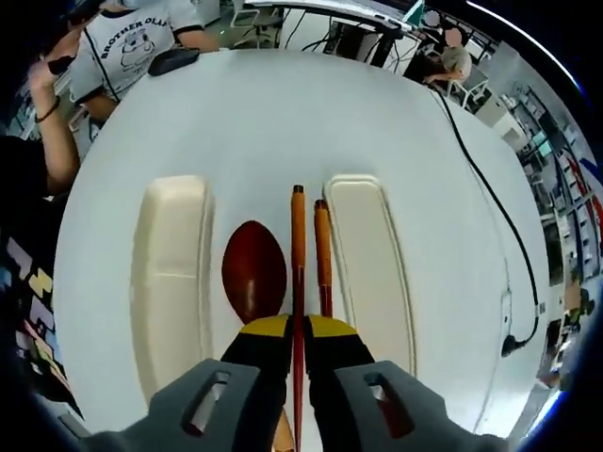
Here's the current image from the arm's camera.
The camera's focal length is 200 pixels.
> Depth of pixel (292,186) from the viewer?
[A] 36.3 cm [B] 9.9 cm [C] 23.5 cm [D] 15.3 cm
D
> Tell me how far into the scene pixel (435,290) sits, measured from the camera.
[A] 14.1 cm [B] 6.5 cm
A
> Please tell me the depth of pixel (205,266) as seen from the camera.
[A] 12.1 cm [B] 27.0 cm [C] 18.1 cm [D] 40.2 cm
A
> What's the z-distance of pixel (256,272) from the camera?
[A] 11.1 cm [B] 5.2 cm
A
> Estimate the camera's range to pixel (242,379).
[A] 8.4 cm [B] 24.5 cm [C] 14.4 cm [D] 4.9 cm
D
